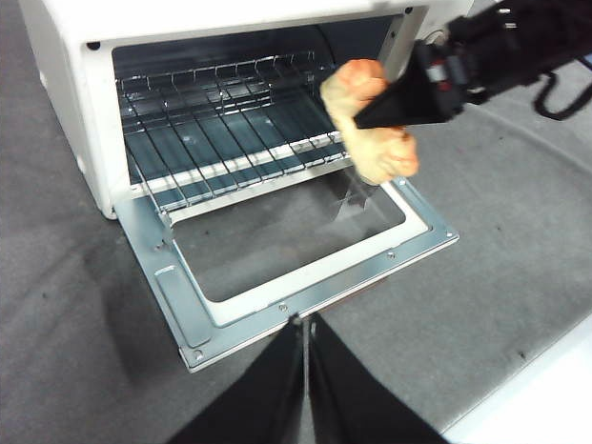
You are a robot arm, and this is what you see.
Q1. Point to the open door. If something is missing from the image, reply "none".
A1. (299, 290)

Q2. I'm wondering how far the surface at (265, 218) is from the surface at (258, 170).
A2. around 5.2 cm

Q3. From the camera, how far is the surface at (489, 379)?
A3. around 39.8 cm

